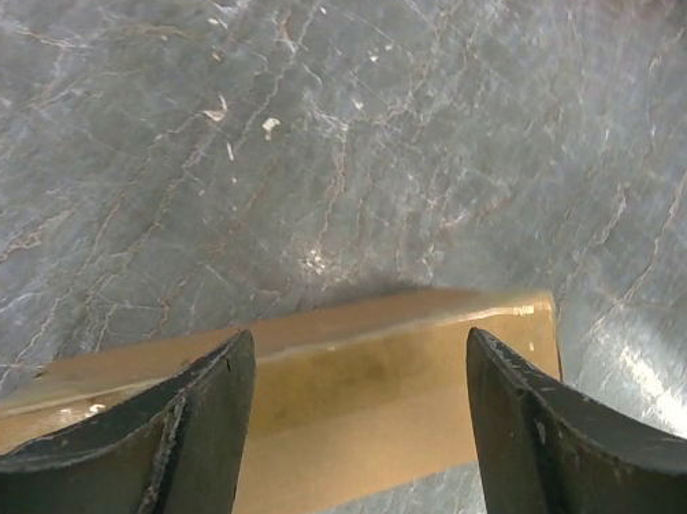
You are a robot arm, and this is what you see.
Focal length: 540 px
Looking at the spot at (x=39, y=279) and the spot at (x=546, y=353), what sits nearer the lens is the spot at (x=546, y=353).
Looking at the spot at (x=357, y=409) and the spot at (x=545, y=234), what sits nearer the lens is the spot at (x=357, y=409).
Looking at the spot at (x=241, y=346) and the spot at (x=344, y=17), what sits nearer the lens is the spot at (x=241, y=346).
